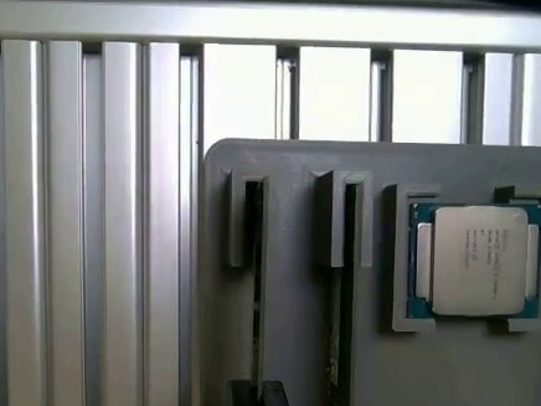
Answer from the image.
As seen in the frame, should the square silver processor chip be carried up or down to reach the grey holder near (294, 360)?
(1) up
(2) down

2

Quick one: in the image, is the grey holder near (294, 360) right of the square silver processor chip or left of it?
(1) left
(2) right

1

Is the square silver processor chip too wide for the robot's fingers, which open to 8 centimetres?
(1) No
(2) Yes

1

